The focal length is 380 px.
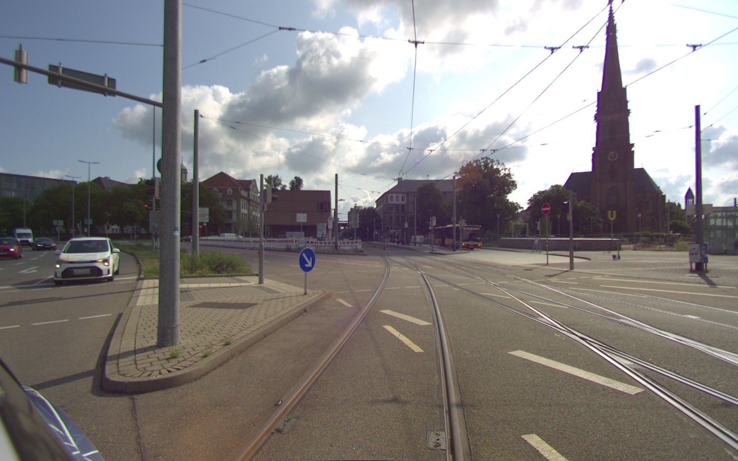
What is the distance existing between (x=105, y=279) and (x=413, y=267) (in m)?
13.2

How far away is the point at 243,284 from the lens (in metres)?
12.0

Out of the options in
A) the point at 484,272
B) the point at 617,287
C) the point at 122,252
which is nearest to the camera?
the point at 617,287

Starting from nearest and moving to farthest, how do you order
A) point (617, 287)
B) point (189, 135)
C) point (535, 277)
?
1. point (189, 135)
2. point (617, 287)
3. point (535, 277)

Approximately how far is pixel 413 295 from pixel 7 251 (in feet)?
103

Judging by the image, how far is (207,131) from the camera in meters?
4.07

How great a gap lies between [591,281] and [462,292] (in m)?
6.24

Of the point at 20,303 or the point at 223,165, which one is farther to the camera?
the point at 20,303

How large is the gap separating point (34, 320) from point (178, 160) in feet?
17.5

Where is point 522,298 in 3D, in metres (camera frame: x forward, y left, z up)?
(9.47, -3.93, -1.66)

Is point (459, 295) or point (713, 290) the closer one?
point (459, 295)

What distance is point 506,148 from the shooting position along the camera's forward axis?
17685 mm

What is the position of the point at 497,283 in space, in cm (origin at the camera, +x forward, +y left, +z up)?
(1290, -454, -177)

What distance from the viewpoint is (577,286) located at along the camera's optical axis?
1205cm

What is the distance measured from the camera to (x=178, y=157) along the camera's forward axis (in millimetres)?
10772

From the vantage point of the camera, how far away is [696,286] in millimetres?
12241

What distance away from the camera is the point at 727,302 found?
902cm

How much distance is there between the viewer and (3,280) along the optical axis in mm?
12701

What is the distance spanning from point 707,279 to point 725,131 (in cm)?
735

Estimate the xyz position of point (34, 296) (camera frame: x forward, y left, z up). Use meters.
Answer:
(9.28, 7.97, -1.59)

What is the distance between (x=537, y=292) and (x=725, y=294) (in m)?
5.14

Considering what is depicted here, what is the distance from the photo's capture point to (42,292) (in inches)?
395

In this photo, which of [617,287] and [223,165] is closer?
[223,165]
